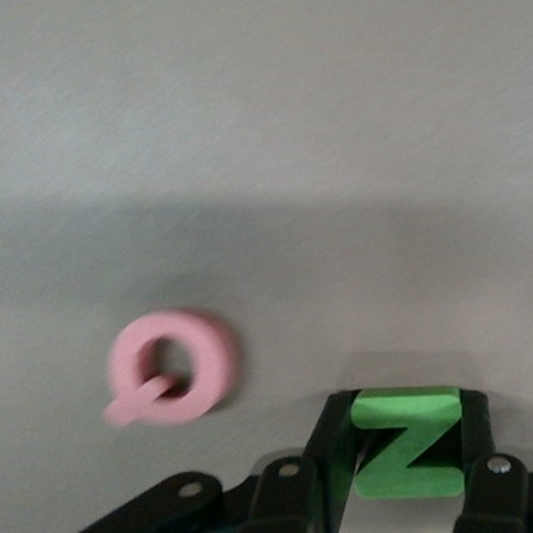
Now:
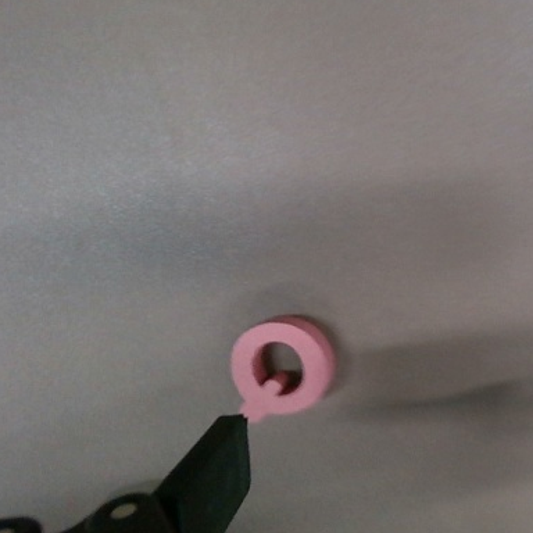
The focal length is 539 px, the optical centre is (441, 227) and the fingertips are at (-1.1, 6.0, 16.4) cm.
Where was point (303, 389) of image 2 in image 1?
[189, 398]
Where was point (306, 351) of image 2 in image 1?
[205, 354]
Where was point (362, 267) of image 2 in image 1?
[296, 273]
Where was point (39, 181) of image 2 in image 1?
out of view
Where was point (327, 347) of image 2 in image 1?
[231, 355]
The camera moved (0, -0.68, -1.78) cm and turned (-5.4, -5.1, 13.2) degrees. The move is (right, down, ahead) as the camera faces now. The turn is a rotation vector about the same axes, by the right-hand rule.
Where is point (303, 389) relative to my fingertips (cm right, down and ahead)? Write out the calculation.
Same point in image 1: (189, 398)
Lens distortion: small
Corrected for the turn = (189, 398) rotated by (5.4, 5.1, -13.2) degrees = (288, 383)
Disparity in x = 288 − 303 = -15 px
Pixels from centre = 288 − 441 = -153 px
Depth = (focal length × move right − pixels from centre × move ahead) ÷ disparity = (539 × 0 − (-153) × (-1.78)) ÷ (-15) = (0 − 272.34) ÷ (-15) = -272.34 ÷ (-15) = 18.2 cm
Right of the camera = (x − centre x) × depth ÷ focal length = (303 − 441) × 18.2 ÷ 539 = -4.7 cm
Down from the camera = (y − centre y) × depth ÷ focal length = (389 − 227) × 18.2 ÷ 539 = 5.5 cm
From the fingertips = (right, down, depth) − fingertips = (-4.7, 5.5, 18.2) − (-1.1, 6.0, 16.4) = (-3.6, -0.5, 1.8) cm
Between the fingers? no
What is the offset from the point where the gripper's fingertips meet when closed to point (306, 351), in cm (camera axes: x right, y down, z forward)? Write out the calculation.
Same point in image 1: (205, 354)
Lens distortion: small
Corrected for the turn = (205, 354) rotated by (5.4, 5.1, -13.2) degrees = (291, 341)
Disparity in x = 291 − 306 = -15 px
Pixels from centre = 291 − 441 = -150 px
Depth = (focal length × move right − pixels from centre × move ahead) ÷ disparity = (539 × 0 − (-150) × (-1.78)) ÷ (-15) = (0 − 267) ÷ (-15) = -267 ÷ (-15) = 17.8 cm
Right of the camera = (x − centre x) × depth ÷ focal length = (306 − 441) × 17.8 ÷ 539 = -4.5 cm
Down from the camera = (y − centre y) × depth ÷ focal length = (351 − 227) × 17.8 ÷ 539 = 4.1 cm
From the fingertips = (right, down, depth) − fingertips = (-4.5, 4.1, 17.8) − (-1.1, 6.0, 16.4) = (-3.4, -1.9, 1.4) cm
Between the fingers? no
